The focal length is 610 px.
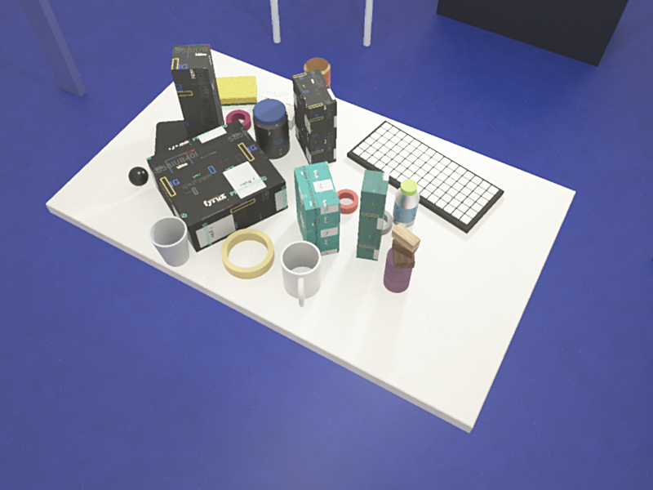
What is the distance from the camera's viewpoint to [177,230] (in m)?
1.12

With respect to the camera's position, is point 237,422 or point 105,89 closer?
point 237,422

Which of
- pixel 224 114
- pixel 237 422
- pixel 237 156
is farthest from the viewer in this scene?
pixel 237 422

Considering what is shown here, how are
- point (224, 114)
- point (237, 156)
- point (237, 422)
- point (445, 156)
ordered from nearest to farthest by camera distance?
1. point (237, 156)
2. point (445, 156)
3. point (224, 114)
4. point (237, 422)

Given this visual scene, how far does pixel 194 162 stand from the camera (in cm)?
116.6

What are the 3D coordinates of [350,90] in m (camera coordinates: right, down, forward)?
(0.095, -0.613, 2.436)

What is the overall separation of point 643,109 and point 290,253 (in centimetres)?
190.4

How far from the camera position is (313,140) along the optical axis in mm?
1201

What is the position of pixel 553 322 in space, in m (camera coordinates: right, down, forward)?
(0.684, 0.233, 1.857)

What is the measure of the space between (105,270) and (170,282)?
0.710 ft

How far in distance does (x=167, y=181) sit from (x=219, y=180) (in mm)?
97

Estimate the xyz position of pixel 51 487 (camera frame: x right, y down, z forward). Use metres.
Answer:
(-0.710, 0.628, 1.590)

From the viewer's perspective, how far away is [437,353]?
103.5 centimetres

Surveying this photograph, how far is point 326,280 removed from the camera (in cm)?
111.6

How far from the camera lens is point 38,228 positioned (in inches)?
81.01

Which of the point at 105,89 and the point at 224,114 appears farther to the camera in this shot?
the point at 105,89

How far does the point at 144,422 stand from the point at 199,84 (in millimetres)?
981

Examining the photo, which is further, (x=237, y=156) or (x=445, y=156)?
(x=445, y=156)

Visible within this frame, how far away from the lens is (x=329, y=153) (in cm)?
124.8

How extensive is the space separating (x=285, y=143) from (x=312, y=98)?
13.8 cm

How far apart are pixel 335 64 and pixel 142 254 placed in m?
1.62

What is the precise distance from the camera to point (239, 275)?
111.0 cm

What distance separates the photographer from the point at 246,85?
1.38m
